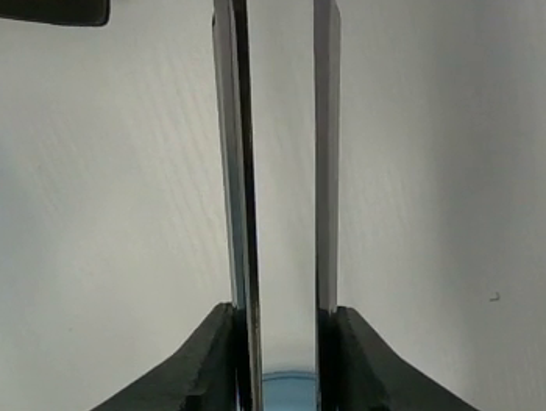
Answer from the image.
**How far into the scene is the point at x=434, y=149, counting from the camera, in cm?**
About 24.1 centimeters

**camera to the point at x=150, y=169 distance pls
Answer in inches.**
About 10.6 inches

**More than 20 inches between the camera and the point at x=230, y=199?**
Nope

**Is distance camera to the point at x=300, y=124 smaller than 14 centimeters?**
Nope

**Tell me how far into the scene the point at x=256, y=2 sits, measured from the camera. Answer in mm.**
About 229 millimeters

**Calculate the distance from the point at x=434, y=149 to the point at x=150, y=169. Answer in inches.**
About 4.7 inches

